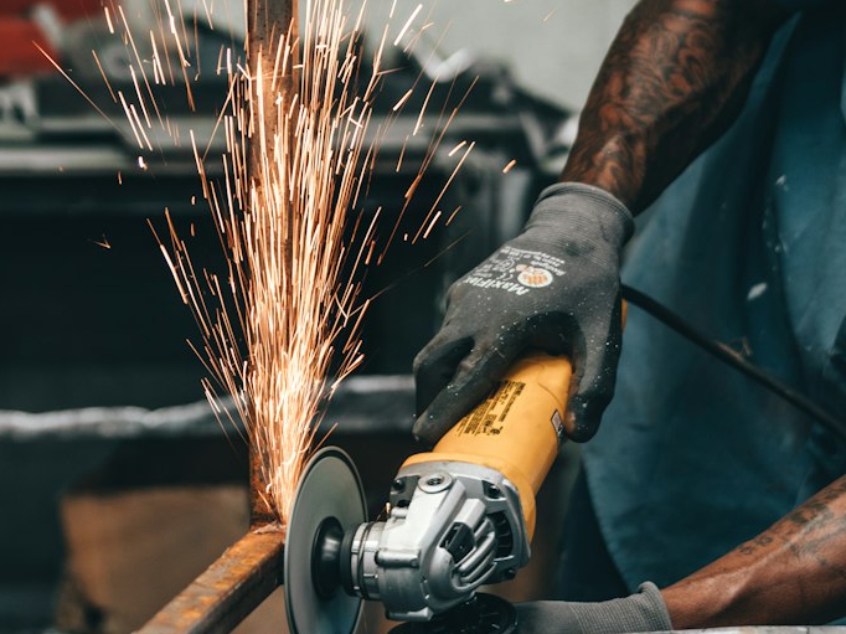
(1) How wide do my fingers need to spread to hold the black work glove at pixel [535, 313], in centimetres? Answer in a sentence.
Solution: Width-wise, the black work glove at pixel [535, 313] comes in at 11.0 centimetres.
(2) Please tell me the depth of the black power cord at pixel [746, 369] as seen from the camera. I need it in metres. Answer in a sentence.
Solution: In camera coordinates, the black power cord at pixel [746, 369] has a depth of 1.549 metres.
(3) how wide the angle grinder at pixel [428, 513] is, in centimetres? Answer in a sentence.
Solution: The breadth of the angle grinder at pixel [428, 513] is about 11.4 centimetres.
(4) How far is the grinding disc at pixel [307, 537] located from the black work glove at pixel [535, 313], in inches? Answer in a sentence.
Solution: The real-world distance between the grinding disc at pixel [307, 537] and the black work glove at pixel [535, 313] is approximately 8.0 inches.
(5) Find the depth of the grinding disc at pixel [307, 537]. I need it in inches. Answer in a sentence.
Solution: The distance between the lens and the grinding disc at pixel [307, 537] is 53.9 inches.
